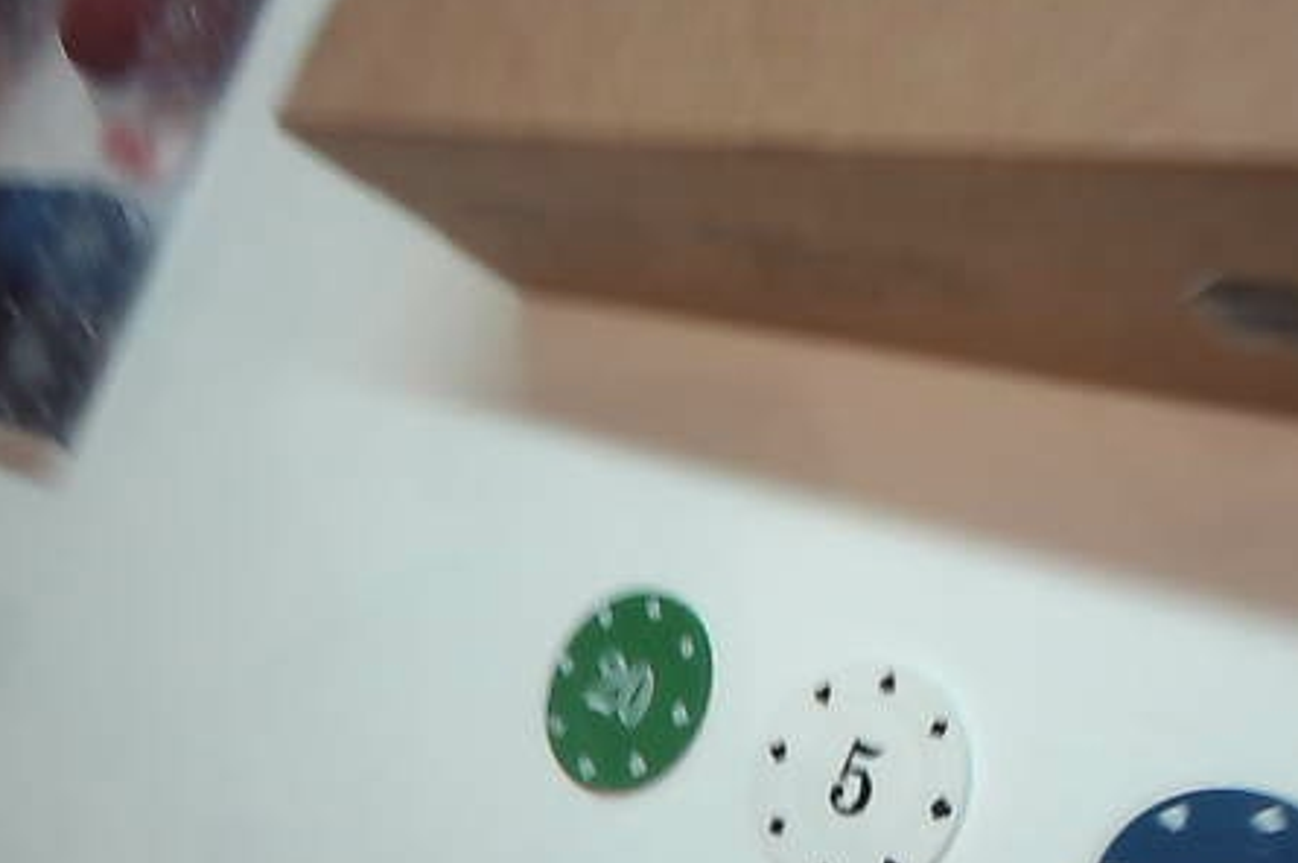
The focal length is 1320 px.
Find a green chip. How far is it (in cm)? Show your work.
Pixel: (625, 707)
Edge pixels: (628, 593), (628, 788)
Apparent size = 788 - 593 = 195 px
Real size ≈ 3.8 cm
Distance from the camera = focal length * real size / apparent size = 1320 * 3.8 / 195 = 25.7 cm
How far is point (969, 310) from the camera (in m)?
0.197
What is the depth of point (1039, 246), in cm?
16.6
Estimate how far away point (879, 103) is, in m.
0.162
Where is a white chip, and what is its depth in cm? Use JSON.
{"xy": [867, 765], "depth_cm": 20.9}
